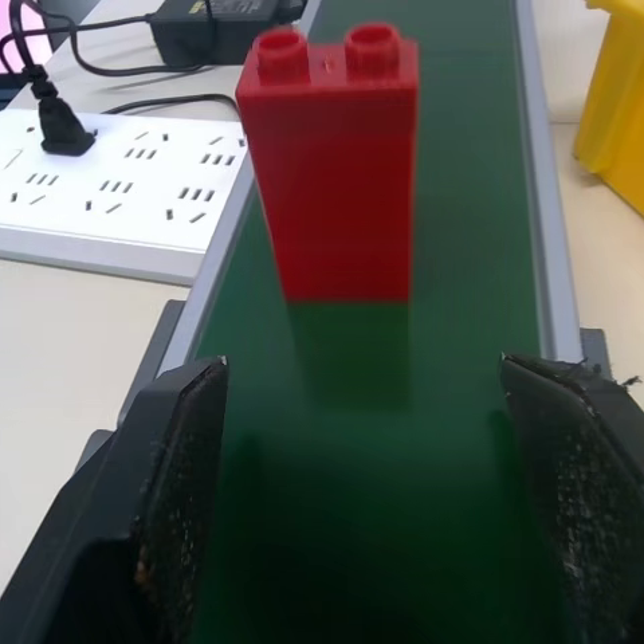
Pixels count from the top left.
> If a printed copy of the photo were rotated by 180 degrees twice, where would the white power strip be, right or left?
left
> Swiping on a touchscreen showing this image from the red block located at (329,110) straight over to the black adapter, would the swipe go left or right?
left
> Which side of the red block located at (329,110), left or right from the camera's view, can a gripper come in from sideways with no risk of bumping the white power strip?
right
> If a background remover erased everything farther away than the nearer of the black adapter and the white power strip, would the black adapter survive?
no
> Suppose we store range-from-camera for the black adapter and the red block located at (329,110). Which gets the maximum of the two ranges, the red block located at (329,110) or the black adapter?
the black adapter
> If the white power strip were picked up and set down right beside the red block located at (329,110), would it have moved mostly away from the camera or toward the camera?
toward the camera
